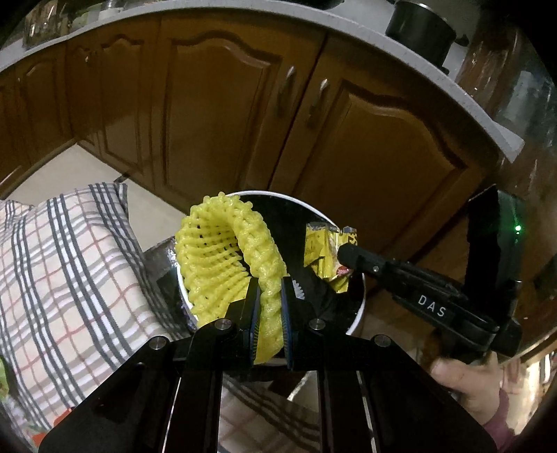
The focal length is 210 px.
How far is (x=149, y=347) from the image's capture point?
0.202ft

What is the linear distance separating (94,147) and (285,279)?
1.270 meters

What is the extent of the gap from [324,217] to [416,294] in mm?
182

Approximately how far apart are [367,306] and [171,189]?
88.3 centimetres

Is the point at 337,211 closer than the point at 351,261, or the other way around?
the point at 351,261

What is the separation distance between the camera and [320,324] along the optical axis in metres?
0.078

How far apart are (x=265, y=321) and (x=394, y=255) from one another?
0.568m

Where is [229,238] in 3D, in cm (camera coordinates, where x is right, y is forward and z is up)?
(-3.0, 16.0, -0.6)

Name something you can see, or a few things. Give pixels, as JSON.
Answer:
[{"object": "yellow foam fruit net", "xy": [222, 258]}, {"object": "checked cloth", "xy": [63, 264]}]

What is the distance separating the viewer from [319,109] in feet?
1.274

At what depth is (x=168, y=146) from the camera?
61.6 centimetres

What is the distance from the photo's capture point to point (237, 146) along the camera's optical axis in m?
0.523

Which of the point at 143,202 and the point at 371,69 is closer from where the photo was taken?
the point at 371,69

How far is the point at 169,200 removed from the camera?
0.819m

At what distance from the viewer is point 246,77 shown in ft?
1.276

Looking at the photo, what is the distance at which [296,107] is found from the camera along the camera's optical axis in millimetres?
400

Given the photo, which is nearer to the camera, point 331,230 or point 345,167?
point 331,230

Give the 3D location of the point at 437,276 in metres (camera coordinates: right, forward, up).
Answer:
(0.153, 0.148, -0.042)
